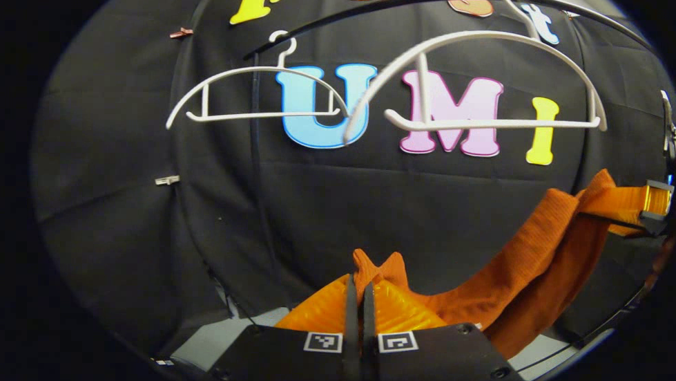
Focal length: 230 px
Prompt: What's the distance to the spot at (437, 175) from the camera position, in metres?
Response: 0.618 m

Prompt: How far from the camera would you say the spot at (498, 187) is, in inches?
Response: 23.5 in

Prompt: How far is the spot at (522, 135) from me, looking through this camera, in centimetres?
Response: 53.2 cm

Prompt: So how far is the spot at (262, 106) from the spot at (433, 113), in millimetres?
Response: 559 mm

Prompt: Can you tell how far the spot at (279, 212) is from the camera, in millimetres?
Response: 767 mm

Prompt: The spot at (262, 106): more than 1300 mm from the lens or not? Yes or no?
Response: No

